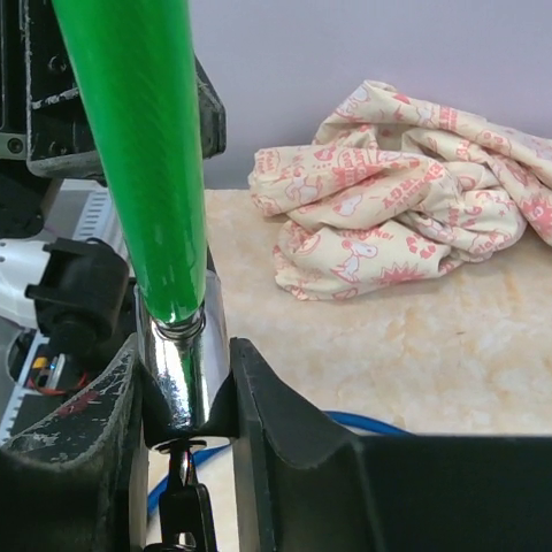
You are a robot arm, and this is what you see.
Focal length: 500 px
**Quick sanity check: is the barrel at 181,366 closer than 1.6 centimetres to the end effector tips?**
Nope

